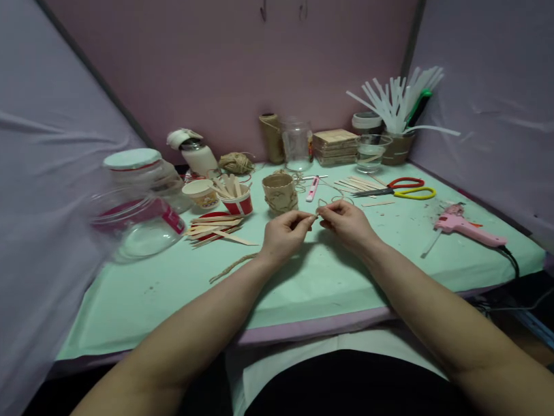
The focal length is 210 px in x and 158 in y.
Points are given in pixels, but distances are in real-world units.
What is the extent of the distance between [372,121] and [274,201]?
1.455ft

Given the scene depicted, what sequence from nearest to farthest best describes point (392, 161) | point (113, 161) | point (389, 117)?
1. point (113, 161)
2. point (389, 117)
3. point (392, 161)

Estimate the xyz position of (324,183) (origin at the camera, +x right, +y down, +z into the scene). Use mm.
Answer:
(131, -90, 576)

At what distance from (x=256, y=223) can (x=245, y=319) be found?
0.239 meters

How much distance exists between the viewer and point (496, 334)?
0.235m

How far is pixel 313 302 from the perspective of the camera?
0.328 metres

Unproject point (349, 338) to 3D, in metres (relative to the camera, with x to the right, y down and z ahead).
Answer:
(0.106, 0.251, 0.313)

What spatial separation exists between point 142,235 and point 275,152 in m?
0.464

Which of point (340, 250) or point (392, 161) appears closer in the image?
point (340, 250)

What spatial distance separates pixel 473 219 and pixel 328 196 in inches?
12.11

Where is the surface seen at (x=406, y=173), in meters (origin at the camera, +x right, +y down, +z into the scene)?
(0.369, -0.130, 0.573)

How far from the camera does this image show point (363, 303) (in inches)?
12.66

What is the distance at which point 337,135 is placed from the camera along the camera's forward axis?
0.617 meters

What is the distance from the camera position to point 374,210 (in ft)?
1.553

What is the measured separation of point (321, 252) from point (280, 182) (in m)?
0.210

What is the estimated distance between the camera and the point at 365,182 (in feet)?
1.823

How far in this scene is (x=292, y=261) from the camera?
15.27 inches

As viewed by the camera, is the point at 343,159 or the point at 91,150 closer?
the point at 91,150

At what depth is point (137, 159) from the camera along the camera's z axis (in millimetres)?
447

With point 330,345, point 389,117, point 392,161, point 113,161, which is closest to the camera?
point 330,345

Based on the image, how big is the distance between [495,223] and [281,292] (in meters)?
0.447

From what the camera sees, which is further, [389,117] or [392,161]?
[392,161]

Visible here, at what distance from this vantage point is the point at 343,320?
0.312 m
